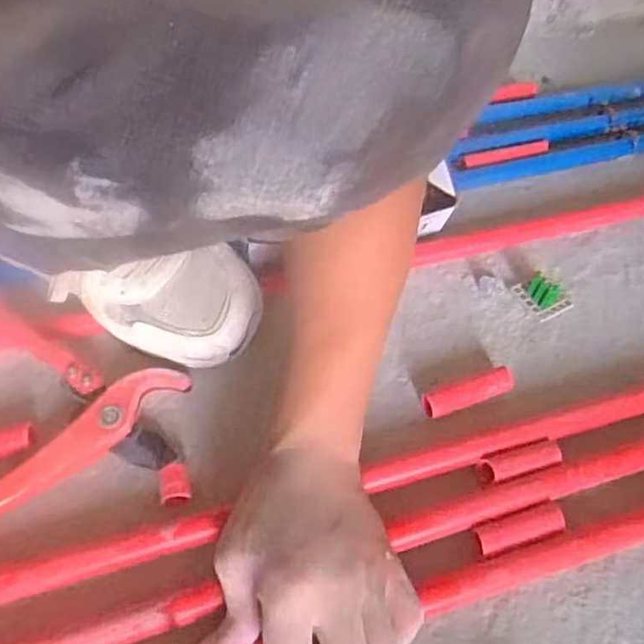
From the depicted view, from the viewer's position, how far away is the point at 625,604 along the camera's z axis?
1.315ft

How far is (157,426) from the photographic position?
47.9 cm

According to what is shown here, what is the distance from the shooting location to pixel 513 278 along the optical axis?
21.73 inches

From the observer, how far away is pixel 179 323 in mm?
465

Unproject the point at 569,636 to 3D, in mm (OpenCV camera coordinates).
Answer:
(156, 197, 390)

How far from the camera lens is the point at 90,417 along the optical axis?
1.503 feet

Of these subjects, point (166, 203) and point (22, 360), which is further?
point (22, 360)

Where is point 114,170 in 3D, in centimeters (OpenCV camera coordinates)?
(-6.2, -4.5, 19.1)

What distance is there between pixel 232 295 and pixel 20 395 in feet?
0.58

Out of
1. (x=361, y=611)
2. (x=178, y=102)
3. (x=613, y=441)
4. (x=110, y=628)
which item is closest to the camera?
(x=178, y=102)

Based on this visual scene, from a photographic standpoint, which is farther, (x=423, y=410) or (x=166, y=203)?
(x=423, y=410)

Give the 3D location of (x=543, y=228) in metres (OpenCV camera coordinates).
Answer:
(0.214, -0.091, 0.593)

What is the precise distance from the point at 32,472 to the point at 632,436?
42.1 centimetres

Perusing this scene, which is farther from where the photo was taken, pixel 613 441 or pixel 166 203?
pixel 613 441

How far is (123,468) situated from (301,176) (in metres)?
0.35

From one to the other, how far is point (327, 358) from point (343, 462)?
6.4 cm

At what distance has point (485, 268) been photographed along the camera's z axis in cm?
56.3

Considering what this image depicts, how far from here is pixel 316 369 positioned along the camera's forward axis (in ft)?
1.29

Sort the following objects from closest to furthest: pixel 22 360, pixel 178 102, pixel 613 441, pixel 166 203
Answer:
pixel 178 102
pixel 166 203
pixel 613 441
pixel 22 360

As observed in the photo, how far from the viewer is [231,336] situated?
476mm

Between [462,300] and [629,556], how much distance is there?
23.4 centimetres

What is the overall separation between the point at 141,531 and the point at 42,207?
251mm

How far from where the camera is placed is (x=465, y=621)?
15.63 inches
